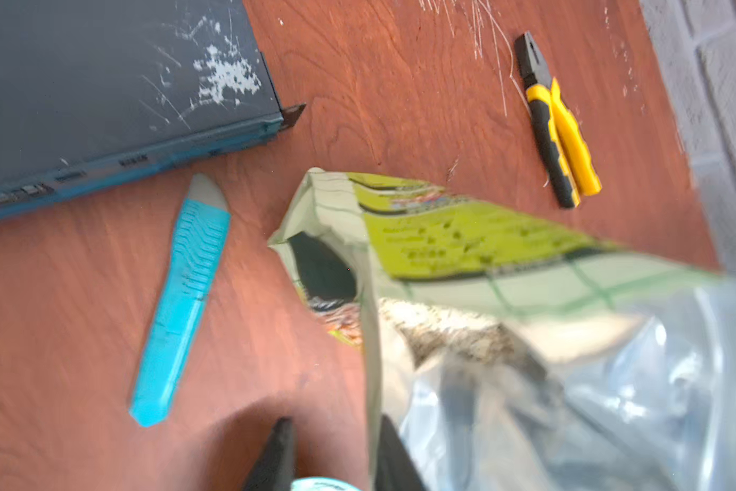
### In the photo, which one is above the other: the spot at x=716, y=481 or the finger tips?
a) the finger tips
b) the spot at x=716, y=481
a) the finger tips

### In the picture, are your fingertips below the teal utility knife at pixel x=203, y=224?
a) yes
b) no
a) yes

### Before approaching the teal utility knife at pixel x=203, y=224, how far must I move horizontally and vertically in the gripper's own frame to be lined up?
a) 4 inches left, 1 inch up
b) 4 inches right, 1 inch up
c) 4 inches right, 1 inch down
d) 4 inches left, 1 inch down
d) 4 inches left, 1 inch down

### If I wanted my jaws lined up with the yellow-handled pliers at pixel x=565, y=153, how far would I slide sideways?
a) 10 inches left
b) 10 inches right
b) 10 inches right

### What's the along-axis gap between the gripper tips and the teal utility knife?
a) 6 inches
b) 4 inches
a) 6 inches

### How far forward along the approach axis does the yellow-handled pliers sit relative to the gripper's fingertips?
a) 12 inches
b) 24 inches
a) 12 inches

